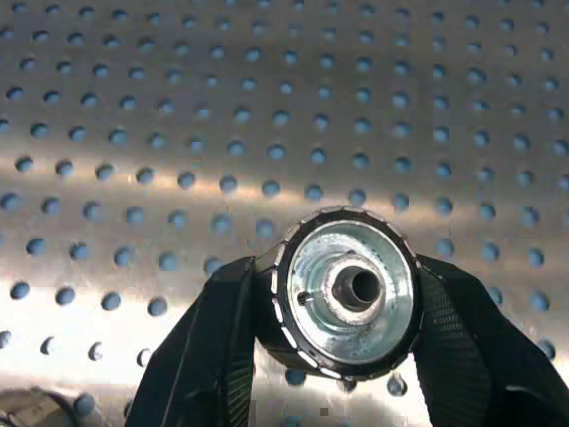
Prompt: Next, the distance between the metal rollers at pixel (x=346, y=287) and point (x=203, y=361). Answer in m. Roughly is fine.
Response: 0.03 metres.

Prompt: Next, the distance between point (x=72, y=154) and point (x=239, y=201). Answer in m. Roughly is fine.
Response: 0.07 metres.

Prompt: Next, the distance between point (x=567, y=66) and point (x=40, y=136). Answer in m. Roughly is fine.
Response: 0.24 metres.

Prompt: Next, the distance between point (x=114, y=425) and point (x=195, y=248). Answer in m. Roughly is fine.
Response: 0.06 metres.

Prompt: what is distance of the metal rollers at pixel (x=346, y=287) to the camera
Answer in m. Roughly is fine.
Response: 0.09 metres.

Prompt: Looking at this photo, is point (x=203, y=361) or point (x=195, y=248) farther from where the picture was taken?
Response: Point (x=195, y=248).

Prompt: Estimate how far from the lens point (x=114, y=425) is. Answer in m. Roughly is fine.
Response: 0.12 metres.

